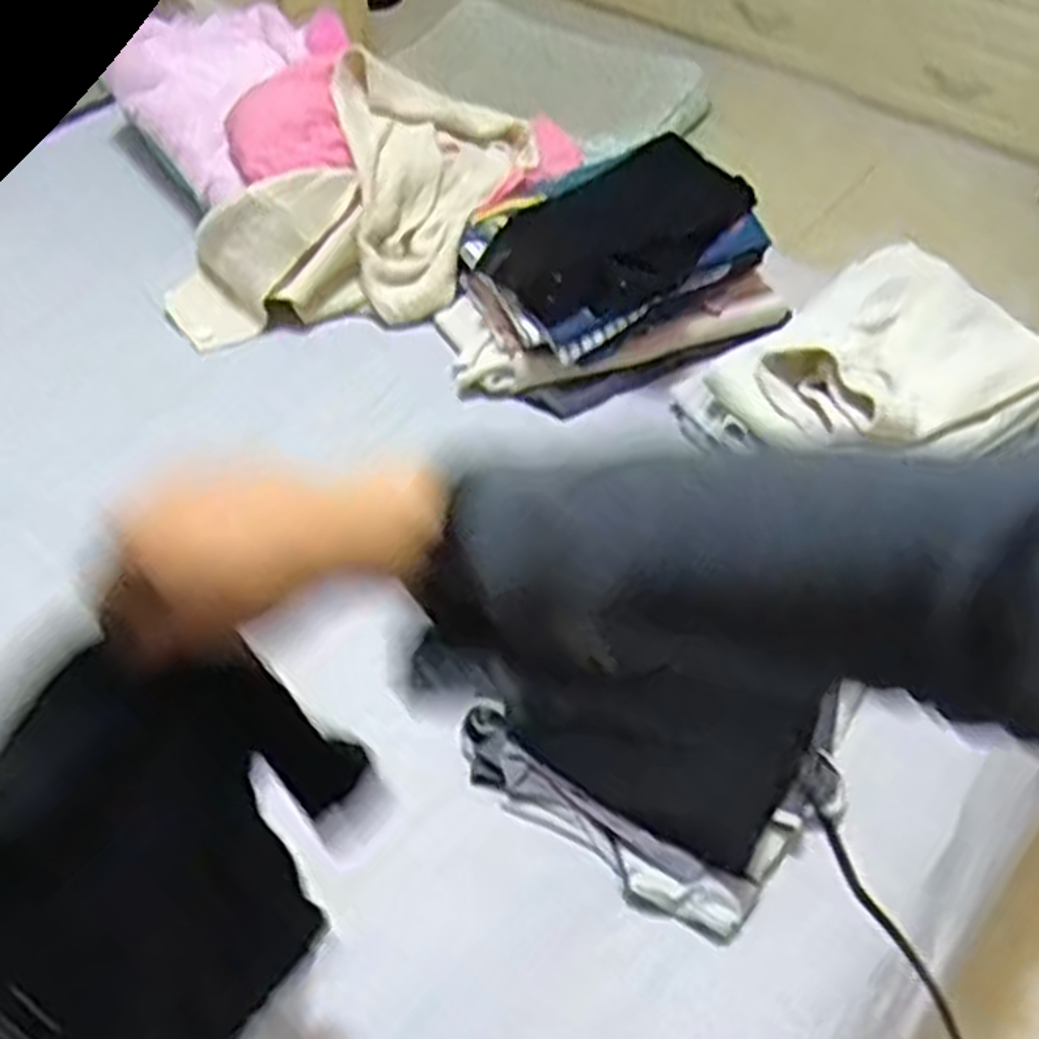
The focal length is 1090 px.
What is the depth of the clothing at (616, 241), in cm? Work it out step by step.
Edges: (519, 303), (746, 180)
Physical size ~ 29.6 cm
Apparent size = sqrt((746 - 519)**2 + (303 - 180)**2) = 258 px
Distance from the camera = focal length * physical size / apparent size = 1090 * 29.6 / 258 = 125.1 cm
